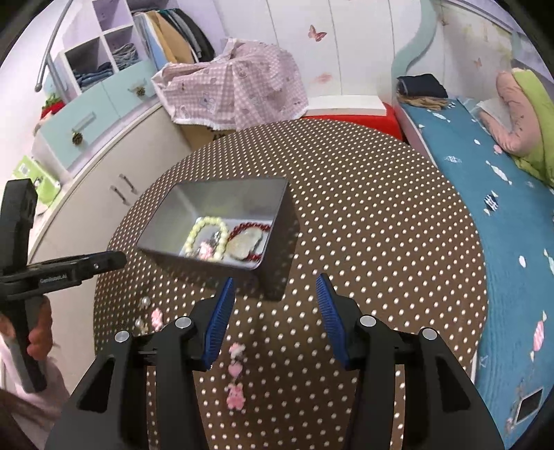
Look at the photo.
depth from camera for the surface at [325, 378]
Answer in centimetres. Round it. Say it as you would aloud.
Fourteen centimetres.

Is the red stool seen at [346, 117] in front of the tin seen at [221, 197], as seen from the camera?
No.

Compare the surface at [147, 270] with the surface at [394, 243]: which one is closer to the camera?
The surface at [394, 243].

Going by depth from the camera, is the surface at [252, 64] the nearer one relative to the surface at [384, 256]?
No.

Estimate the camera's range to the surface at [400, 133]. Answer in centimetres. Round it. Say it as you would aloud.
One hundred nine centimetres.

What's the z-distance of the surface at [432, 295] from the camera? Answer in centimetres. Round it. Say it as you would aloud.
Fifteen centimetres.

